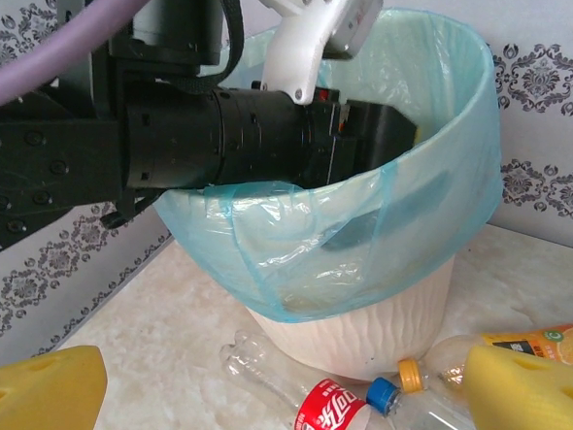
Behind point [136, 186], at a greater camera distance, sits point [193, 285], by 15.3 in.
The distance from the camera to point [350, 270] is 9.0 in.
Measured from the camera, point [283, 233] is 8.1 in away.
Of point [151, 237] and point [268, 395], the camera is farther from point [151, 237].
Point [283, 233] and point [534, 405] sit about 5.8 in from each other.
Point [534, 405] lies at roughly 2.7 in from the camera.
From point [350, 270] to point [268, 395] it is 10.5 in.
